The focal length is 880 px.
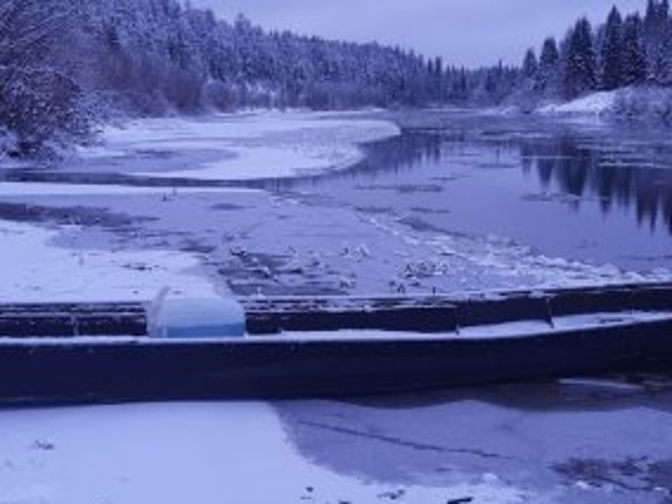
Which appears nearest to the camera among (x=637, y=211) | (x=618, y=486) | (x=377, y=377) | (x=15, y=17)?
(x=618, y=486)

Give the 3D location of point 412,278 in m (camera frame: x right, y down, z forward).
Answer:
(1.00, 0.35, 11.52)

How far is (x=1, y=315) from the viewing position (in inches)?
293

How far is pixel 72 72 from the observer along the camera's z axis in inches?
1265

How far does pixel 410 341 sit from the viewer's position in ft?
23.7

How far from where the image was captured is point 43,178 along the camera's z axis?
25.1 m

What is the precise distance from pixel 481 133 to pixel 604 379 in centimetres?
5418

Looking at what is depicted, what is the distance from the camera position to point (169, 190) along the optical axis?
72.3ft

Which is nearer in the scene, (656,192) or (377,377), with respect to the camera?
(377,377)

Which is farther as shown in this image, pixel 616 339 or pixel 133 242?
pixel 133 242

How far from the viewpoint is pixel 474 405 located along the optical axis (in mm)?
7127

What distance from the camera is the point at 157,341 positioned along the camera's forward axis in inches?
258

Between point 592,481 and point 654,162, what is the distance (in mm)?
28029

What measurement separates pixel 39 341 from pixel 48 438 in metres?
0.88

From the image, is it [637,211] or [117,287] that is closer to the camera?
[117,287]

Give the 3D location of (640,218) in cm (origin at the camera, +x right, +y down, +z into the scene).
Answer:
(631, -67, 1848)

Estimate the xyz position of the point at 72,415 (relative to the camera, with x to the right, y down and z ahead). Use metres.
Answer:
(-1.93, 1.19, 6.32)

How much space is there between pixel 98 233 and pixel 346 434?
9791 millimetres

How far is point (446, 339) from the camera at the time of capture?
7311 millimetres

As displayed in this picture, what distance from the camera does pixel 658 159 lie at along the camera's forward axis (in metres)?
32.8

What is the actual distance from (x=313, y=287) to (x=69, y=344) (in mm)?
4820

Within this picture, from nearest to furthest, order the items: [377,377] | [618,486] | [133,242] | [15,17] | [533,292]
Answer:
[618,486]
[377,377]
[533,292]
[133,242]
[15,17]

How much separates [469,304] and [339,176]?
18.9m
